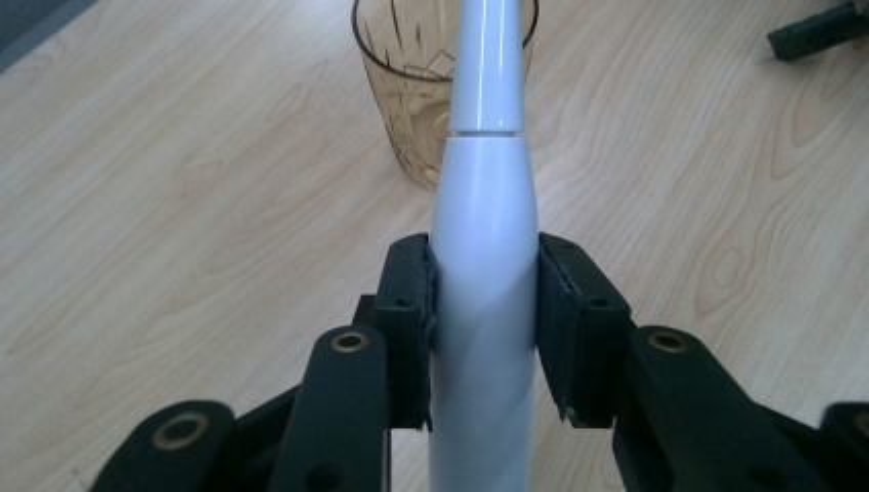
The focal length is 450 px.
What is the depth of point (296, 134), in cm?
28.5
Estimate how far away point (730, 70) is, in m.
0.282
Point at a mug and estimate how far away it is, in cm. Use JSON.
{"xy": [415, 103], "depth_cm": 18.5}
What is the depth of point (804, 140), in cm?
26.2
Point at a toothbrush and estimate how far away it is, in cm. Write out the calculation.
Position in the image: (484, 255)
Edge pixels: (431, 245), (537, 246)
Apparent size = √((537 - 431)² + (246 - 245)²) = 106 px
Real size ≈ 2.3 cm
Distance = focal length × real size / apparent size = 450 × 2.3 / 106 = 9.8 cm
